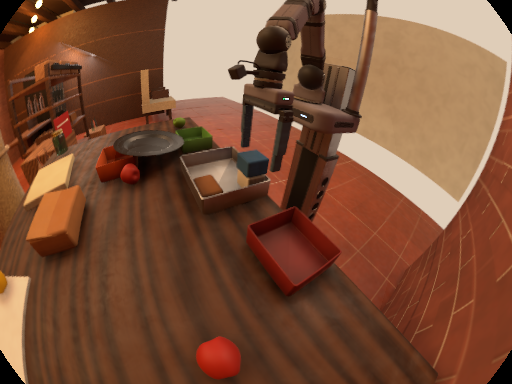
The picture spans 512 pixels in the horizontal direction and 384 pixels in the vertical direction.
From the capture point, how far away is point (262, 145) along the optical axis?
2.70 meters

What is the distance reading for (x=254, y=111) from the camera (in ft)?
15.01

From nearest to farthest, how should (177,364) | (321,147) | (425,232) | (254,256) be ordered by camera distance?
(177,364), (254,256), (321,147), (425,232)

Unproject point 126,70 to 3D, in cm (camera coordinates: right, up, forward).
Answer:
(-302.2, 283.6, 277.6)

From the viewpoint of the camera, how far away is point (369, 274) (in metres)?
1.10

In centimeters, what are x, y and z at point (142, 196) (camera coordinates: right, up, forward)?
(-30.1, -1.2, 41.5)

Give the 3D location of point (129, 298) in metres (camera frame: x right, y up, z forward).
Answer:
(-0.213, -0.179, 0.215)

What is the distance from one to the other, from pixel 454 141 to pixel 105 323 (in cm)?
525.0

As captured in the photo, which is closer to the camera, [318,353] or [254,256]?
[318,353]

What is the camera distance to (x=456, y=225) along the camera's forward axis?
60.3 centimetres

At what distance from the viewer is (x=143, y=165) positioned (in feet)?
1.75

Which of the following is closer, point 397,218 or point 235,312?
point 235,312

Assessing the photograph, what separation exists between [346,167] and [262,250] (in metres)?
2.63

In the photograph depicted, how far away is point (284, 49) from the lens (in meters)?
0.28

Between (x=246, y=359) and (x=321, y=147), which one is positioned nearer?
(x=246, y=359)

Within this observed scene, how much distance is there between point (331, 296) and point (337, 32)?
21.265ft

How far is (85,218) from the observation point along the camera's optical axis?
31.7 centimetres

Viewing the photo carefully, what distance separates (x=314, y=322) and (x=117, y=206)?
50.5 cm

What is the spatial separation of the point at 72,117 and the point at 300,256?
135.84 inches

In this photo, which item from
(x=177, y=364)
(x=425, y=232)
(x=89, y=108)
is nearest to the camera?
(x=177, y=364)

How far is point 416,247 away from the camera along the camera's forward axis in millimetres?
1316

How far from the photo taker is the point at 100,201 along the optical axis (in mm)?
373

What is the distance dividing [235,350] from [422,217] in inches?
110.22
